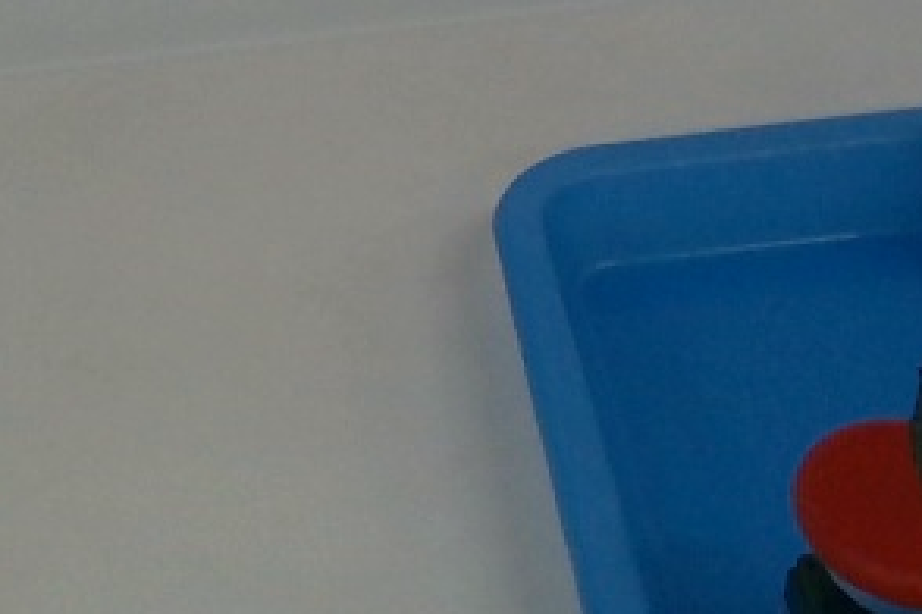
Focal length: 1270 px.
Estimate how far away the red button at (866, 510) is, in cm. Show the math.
Real span ≈ 3.2 cm
Opposite edges: (839, 432), (899, 606)
Span in the image = √((899 - 839)² + (606 - 432)²) = 184 px
Distance from the camera = focal length · real span / span in the image = 1270 · 3.2 / 184 = 22.1 cm
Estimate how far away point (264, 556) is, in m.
0.32
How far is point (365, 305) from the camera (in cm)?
38.7
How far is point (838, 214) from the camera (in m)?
0.38
